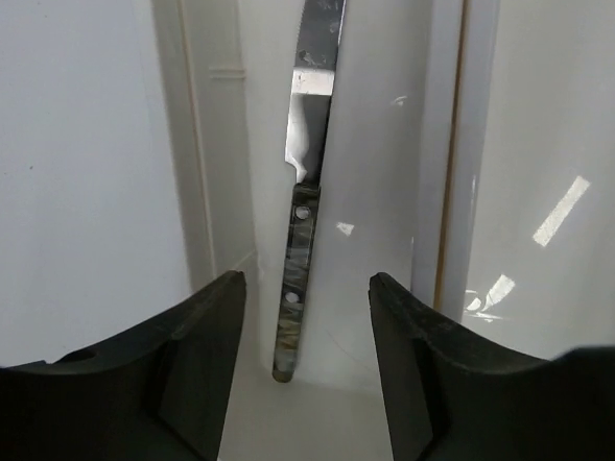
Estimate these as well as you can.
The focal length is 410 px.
### Estimate the camera's range to the surface at x=536, y=2. Use metres.
0.142 m

### What depth does the camera see the surface at x=97, y=196 at? Use metres.
0.236 m

### What is the distance between the camera and the surface at x=606, y=35? Use metres.
0.138 m

### Please estimate how far the surface at x=536, y=2 lies from the surface at x=513, y=211. Use metres.
0.078 m

### what is distance between the surface at x=533, y=15 and the surface at x=606, y=35
Use metres.
0.026 m

### Tell me the distance from the viewpoint to the surface at x=513, y=211. Use metres.
0.169 m

### the depth at the surface at x=176, y=210? Use metres.
0.150 m

### Please tell me the depth of the surface at x=534, y=80 as seen from the camera. Use metres.
0.150 m

